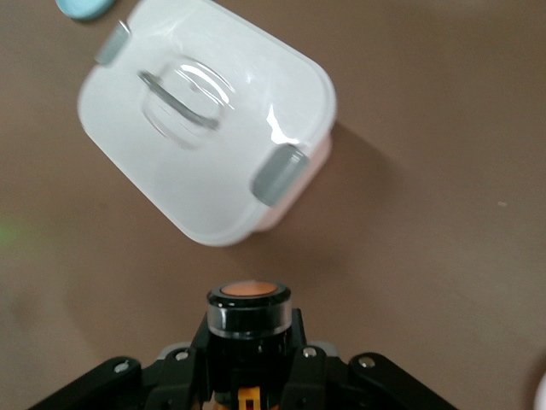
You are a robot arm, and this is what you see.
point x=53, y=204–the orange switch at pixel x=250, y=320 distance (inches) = 28
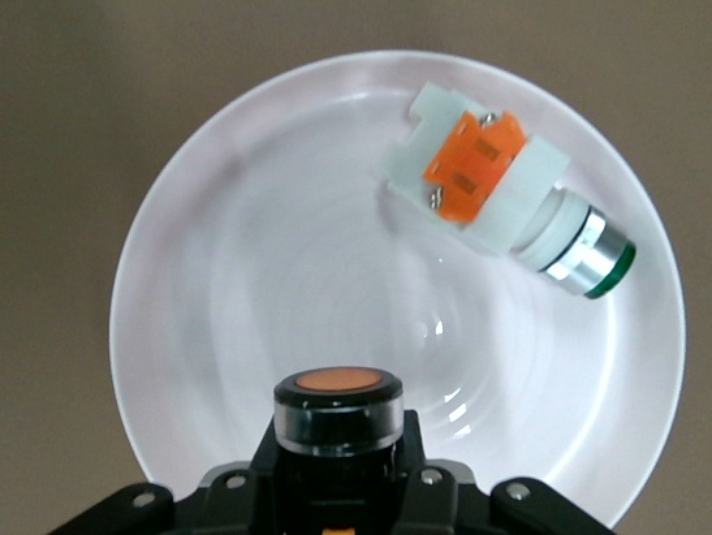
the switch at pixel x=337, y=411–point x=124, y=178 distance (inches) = 5
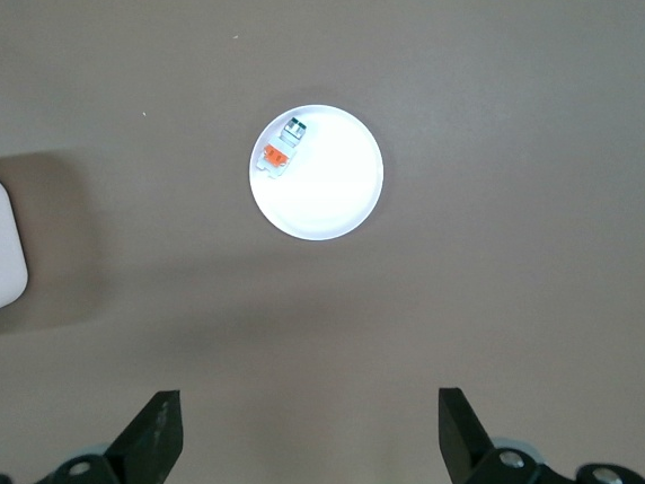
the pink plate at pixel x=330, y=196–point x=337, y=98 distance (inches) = 5
